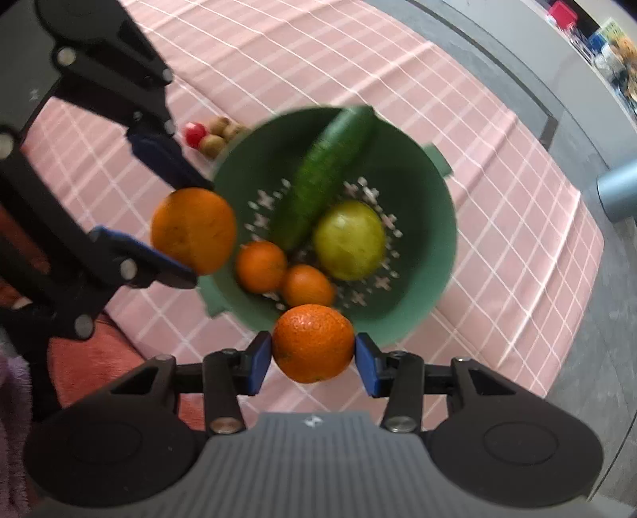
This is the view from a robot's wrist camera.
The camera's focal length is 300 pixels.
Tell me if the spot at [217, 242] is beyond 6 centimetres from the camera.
Yes.

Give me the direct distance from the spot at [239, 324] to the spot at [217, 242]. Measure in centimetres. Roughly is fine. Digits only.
15

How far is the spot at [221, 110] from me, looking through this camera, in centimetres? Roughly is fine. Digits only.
30

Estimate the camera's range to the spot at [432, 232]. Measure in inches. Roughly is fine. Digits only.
9

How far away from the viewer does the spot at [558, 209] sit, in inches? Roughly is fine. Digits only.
13

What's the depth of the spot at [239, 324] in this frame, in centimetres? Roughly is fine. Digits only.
27

